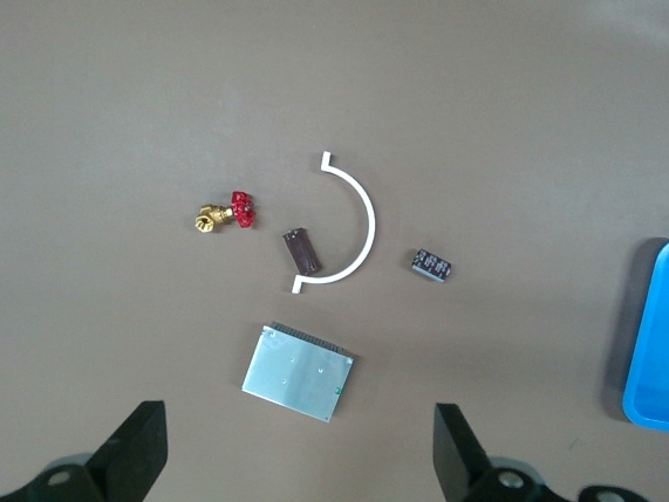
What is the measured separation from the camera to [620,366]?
642mm

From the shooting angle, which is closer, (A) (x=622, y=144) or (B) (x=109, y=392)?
(A) (x=622, y=144)

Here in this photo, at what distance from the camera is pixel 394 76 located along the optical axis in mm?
622

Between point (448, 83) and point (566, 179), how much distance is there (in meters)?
0.209

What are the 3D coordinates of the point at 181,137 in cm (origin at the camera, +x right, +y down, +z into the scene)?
(-21.7, -16.0, 63.8)

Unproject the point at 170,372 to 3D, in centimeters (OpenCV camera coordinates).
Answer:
(-24.3, 18.1, 66.5)

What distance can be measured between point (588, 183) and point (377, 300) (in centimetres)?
33.1

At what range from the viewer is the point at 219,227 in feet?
2.123

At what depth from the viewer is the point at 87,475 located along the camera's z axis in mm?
106

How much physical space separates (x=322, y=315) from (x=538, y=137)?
386mm

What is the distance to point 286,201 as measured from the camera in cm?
64.1

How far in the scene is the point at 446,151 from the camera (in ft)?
2.058

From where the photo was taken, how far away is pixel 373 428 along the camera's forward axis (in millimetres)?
660

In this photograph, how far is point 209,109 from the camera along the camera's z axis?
634 mm

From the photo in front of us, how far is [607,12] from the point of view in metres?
0.607

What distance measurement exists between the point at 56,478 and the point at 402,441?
2.049 feet

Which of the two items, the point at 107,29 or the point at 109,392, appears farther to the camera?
the point at 109,392

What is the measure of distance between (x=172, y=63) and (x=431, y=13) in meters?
0.362

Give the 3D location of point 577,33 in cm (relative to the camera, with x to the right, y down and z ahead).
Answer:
(32.5, -29.2, 61.0)

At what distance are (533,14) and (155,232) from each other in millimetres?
601
